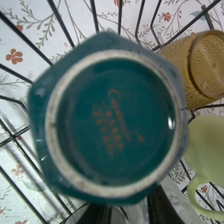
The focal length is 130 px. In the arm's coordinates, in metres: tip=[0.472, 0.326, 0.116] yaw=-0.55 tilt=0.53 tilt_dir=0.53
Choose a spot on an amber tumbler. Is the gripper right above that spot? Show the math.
Amber tumbler: at (208, 67)
Where the gripper would land: (113, 146)
Offset right in the picture ≈ 0.058 m
Offset up in the picture ≈ 0.081 m
Picture right, in the arm's axes = (cos(yaw), sin(yaw)) = (cos(-0.55), sin(-0.55)) = (0.853, -0.523)
Picture up, in the arm's axes = (-sin(yaw), cos(yaw)) = (0.523, 0.853)
Move = offset right × picture right + offset up × picture up = 0.058 × (0.853, -0.523) + 0.081 × (0.523, 0.853) = (0.092, 0.039) m
Target = tip + move = (0.472, 0.326) + (0.092, 0.039) = (0.564, 0.365) m
Length of the move = √(0.092² + 0.039²) = 0.100 m
Lined up (within 0.02 m)? 0.100 ≥ 0.02, so no
